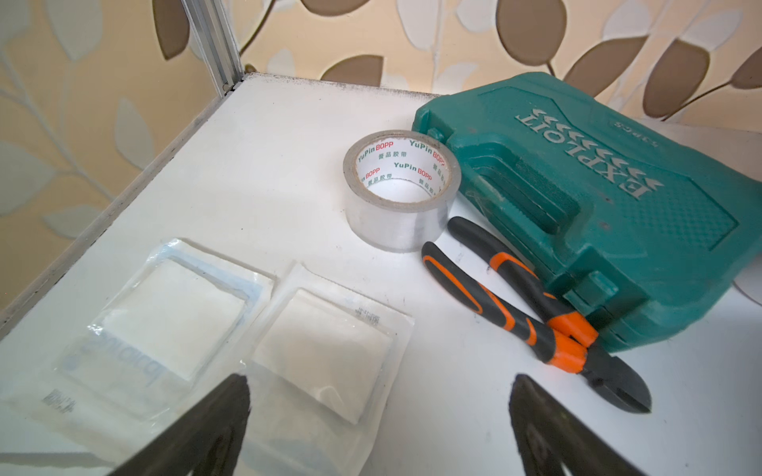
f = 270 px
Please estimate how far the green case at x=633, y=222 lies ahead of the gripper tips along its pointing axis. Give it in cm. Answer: 10.0 cm.
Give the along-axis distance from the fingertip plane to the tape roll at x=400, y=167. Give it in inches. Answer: 7.8 in.
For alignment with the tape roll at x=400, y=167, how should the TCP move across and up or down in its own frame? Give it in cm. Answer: Right: 2.0 cm, up: 2.7 cm.
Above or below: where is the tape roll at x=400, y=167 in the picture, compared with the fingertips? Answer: Above.
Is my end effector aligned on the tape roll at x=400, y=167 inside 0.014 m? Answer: No.
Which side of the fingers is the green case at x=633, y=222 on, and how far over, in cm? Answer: Right: 17.0 cm.
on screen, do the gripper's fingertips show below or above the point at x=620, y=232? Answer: Below.
